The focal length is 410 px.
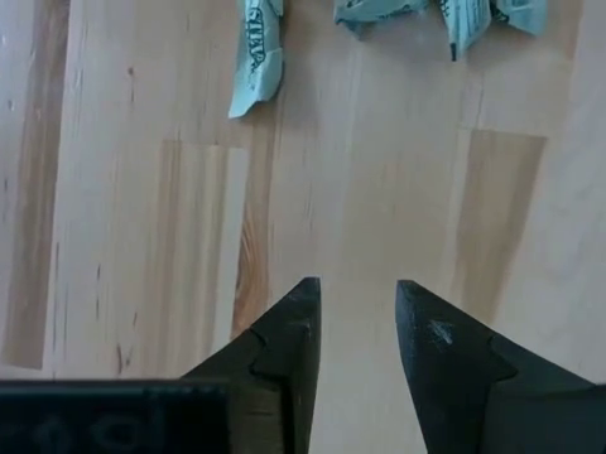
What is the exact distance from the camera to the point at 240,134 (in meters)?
0.181

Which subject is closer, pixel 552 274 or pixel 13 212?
pixel 552 274

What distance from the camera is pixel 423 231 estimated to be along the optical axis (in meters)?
0.174

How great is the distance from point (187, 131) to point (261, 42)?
0.165 ft

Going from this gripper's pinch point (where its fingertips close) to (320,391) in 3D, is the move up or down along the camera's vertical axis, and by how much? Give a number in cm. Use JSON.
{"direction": "down", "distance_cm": 5.4}

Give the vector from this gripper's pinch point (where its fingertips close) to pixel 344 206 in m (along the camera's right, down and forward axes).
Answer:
(0.002, -0.029, 0.069)

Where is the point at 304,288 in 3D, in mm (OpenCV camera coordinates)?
(1, 15, 100)

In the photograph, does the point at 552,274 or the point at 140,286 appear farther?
the point at 140,286

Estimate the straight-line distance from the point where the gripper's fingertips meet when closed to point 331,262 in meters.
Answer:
0.071

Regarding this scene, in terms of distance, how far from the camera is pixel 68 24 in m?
0.187

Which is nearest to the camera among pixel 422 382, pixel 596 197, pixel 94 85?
pixel 422 382

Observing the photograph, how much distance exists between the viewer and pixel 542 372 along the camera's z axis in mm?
59

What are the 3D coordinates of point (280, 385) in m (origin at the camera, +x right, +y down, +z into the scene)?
(-0.003, 0.023, 0.058)

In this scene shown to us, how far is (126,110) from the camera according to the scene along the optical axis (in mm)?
186

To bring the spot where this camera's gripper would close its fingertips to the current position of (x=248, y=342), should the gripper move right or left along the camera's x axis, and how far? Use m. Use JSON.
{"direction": "left", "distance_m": 0.026}

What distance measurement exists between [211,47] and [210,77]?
0.013 metres

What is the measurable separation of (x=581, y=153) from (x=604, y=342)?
8.2cm

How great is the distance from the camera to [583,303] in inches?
6.61

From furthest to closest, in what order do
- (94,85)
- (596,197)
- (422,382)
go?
(94,85) > (596,197) > (422,382)

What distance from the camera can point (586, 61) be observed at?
163 mm

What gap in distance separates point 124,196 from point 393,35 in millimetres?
137

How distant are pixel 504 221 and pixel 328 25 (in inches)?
4.43

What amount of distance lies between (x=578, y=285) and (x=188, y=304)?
0.172m

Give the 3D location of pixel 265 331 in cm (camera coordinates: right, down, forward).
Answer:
(-0.7, 1.9, 7.5)

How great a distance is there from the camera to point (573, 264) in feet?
0.550

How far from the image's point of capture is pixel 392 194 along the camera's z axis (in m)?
0.175
